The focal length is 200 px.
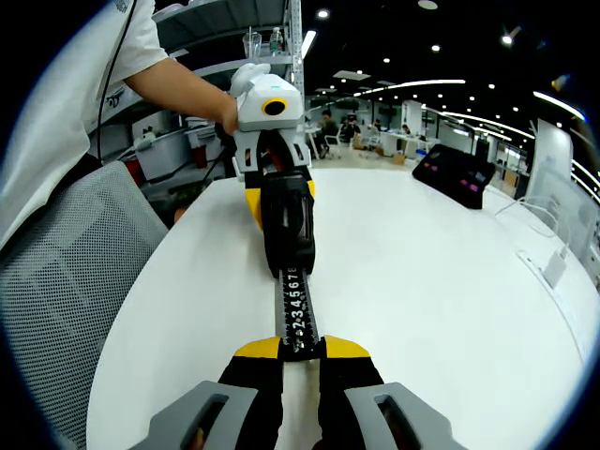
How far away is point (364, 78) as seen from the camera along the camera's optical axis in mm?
3726

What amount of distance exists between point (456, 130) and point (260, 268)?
593.8 centimetres

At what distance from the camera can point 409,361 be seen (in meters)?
0.109

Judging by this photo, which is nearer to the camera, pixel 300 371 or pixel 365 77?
pixel 300 371

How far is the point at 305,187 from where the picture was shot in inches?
6.55

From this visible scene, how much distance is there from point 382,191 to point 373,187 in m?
0.026

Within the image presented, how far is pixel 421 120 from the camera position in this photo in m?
4.034

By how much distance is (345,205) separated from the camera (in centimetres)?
32.2

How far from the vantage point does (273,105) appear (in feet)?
0.543

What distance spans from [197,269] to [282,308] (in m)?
0.125

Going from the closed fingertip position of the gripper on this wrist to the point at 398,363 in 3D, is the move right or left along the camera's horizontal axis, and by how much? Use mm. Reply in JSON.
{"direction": "right", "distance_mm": 65}

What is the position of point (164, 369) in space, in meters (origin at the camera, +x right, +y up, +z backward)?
(-0.105, -0.100, -0.099)

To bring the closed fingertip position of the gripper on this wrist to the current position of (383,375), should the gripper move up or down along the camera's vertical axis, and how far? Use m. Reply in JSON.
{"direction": "down", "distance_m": 0.031}

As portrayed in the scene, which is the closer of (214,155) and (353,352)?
(353,352)

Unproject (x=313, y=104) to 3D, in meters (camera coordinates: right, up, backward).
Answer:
(0.315, 3.828, -4.703)

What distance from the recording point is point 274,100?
6.32 inches

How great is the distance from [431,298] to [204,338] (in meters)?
0.203

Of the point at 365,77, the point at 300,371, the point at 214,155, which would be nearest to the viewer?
the point at 300,371

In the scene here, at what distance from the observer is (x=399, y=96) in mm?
4040

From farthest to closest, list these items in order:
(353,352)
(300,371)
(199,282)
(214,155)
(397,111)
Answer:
1. (397,111)
2. (214,155)
3. (199,282)
4. (300,371)
5. (353,352)

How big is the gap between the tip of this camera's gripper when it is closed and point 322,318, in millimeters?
26

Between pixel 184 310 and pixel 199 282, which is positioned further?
pixel 199 282

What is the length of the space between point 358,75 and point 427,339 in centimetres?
569.8

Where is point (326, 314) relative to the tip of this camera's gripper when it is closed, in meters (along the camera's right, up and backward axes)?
(0.015, 0.001, -0.026)

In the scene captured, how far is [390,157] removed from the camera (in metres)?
3.907

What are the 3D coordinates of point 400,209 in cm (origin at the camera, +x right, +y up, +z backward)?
(16.9, 5.1, -31.0)

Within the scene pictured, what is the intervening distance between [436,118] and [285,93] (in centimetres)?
607.7
